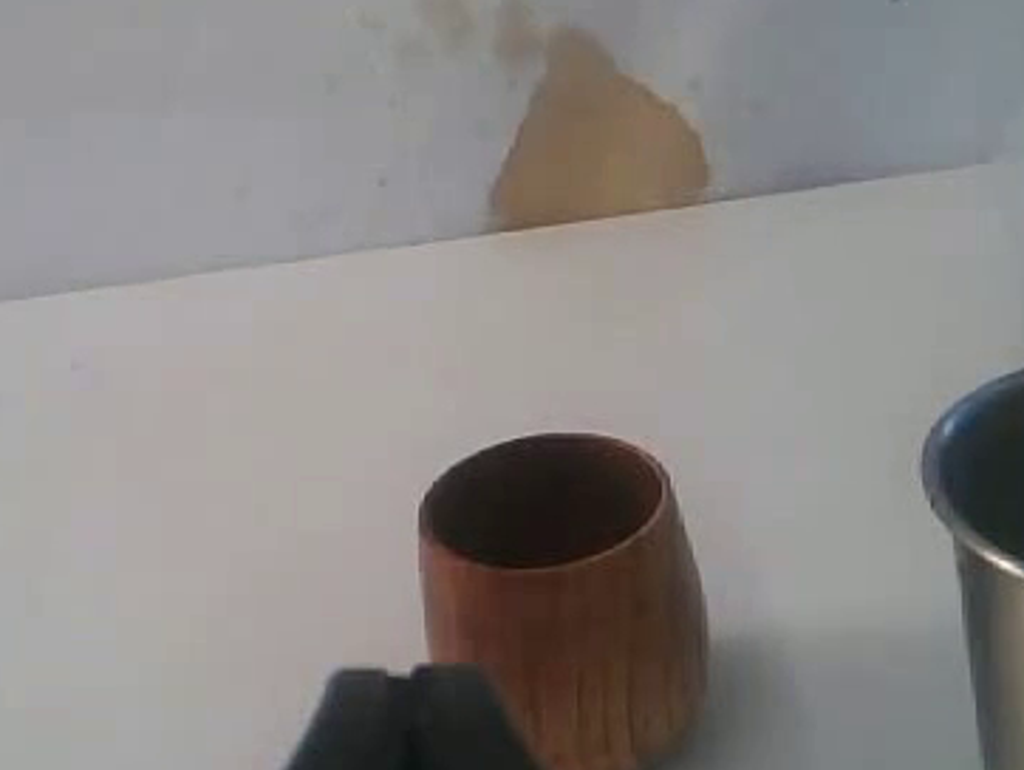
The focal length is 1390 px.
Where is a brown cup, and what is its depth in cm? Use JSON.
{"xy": [561, 584], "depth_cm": 32.0}
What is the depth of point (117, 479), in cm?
55.9
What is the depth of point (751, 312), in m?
0.586
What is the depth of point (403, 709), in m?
0.105
